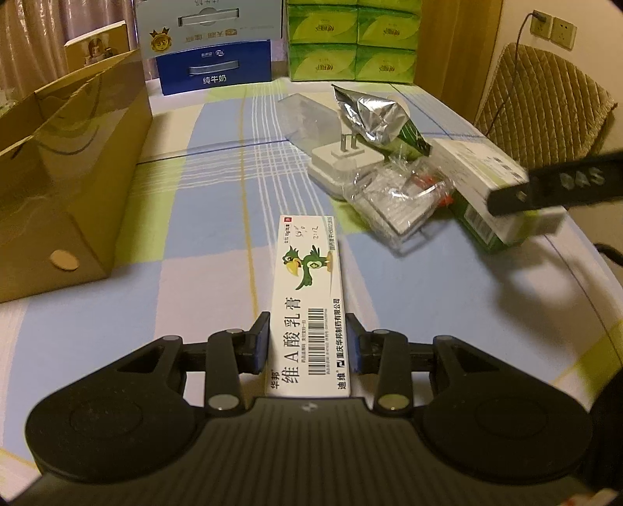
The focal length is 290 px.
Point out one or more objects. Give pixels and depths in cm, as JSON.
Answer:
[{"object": "checked tablecloth", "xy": [203, 249], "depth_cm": 21.8}, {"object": "long ointment box", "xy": [309, 304], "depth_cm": 15.9}, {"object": "brown paper bag", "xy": [65, 187], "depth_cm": 13.7}]

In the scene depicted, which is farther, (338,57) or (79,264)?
(338,57)

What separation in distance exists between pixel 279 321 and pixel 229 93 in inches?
18.28

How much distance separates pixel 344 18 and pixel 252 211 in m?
0.446

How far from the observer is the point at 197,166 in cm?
30.0

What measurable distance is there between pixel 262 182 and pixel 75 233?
17.9 cm

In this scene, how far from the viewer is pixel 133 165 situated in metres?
0.291

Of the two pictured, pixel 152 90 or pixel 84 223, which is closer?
pixel 84 223

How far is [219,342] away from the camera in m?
0.094

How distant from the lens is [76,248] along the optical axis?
0.521 feet

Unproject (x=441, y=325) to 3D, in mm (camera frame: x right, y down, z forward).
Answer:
(87, 50, 176)

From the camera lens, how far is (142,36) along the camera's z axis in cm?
36.7

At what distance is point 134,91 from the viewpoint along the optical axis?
29.3 centimetres

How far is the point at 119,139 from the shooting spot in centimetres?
24.2

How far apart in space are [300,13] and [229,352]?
1.827 feet

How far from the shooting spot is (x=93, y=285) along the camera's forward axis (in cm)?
18.4

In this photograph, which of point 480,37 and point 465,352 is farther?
point 480,37

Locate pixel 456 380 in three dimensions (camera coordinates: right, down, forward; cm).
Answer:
(3.9, 3.5, 6.6)
